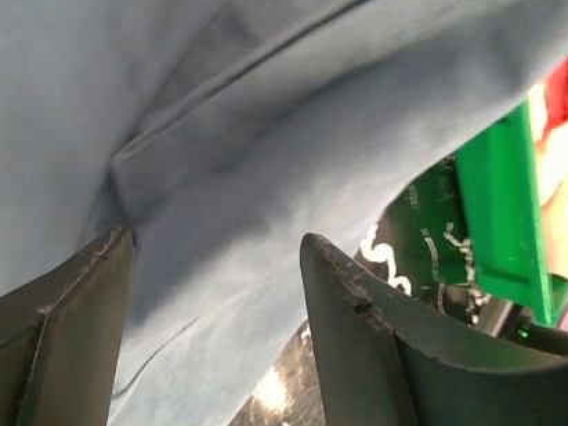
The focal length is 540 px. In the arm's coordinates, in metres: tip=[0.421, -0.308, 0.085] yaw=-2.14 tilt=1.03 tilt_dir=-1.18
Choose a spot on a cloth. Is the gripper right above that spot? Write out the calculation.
Cloth: pixel (47, 42)
Where the gripper would land: (94, 218)
Error right in the image ≈ -0.018 m
Error up in the image ≈ 0.061 m
Image right, in the arm's axes = (cos(yaw), sin(yaw)) = (cos(-2.14), sin(-2.14)) = (-0.539, -0.842)
Image up, in the arm's axes = (-sin(yaw), cos(yaw)) = (0.842, -0.539)
Move = error right * image right + error up * image up = -0.018 * (-0.539, -0.842) + 0.061 * (0.842, -0.539) = (0.061, -0.018) m
New position = tip + move = (0.421, -0.308) + (0.061, -0.018) = (0.482, -0.326) m
Distance to move = sqrt(0.061^2 + (-0.018)^2) = 0.064 m
Lined up (within 0.02 m)? 0.064 >= 0.02, so no
